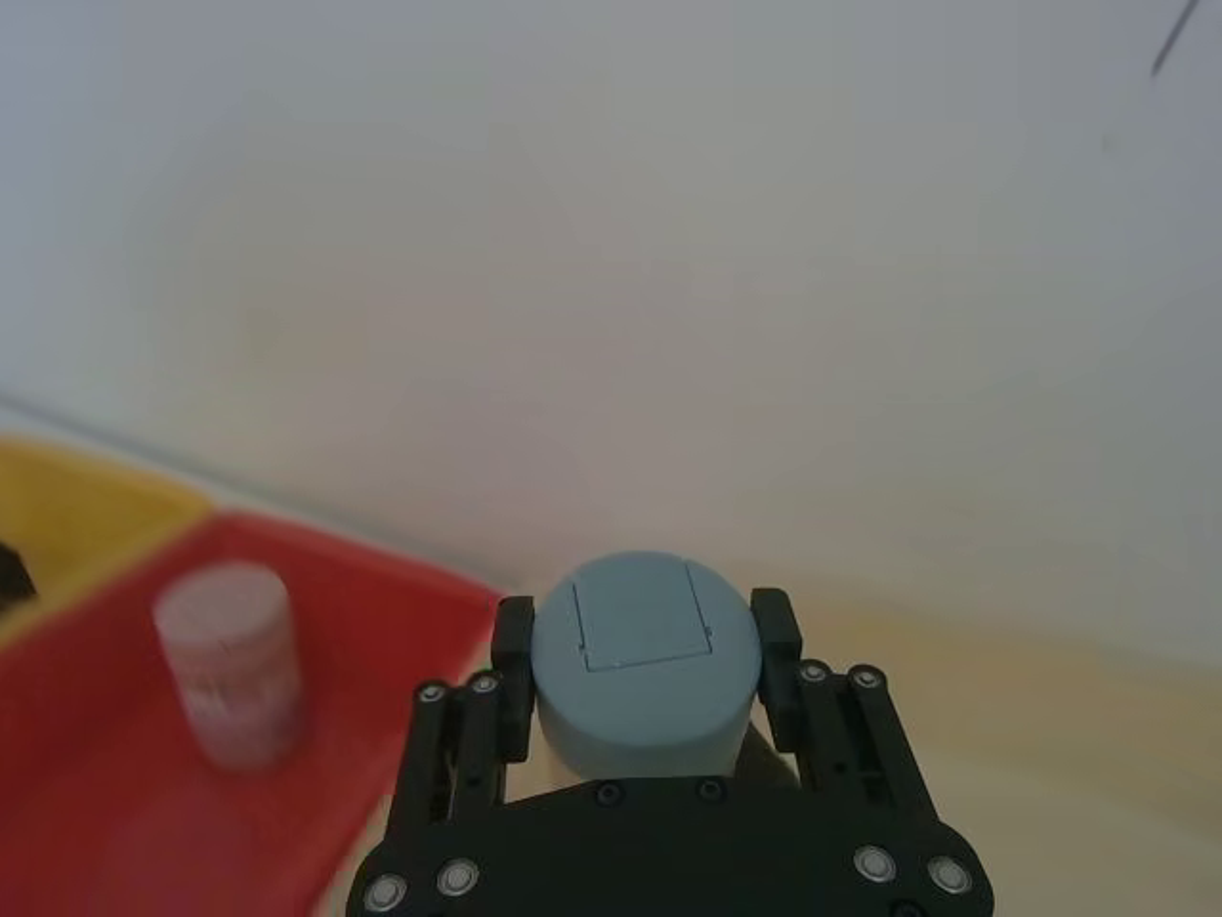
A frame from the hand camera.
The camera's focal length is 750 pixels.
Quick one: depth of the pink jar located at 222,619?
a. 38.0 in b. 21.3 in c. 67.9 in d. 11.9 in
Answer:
d
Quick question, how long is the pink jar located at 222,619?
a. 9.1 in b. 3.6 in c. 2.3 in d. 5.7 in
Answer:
b
